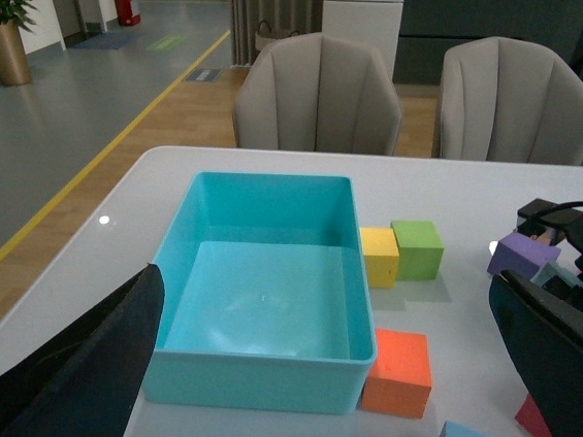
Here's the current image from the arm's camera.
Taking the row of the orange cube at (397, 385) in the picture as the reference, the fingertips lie above it.
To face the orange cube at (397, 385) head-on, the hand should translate 98 mm right and 284 mm down.
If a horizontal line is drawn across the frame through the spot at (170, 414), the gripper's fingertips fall above it.
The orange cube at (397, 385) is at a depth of 391 mm.
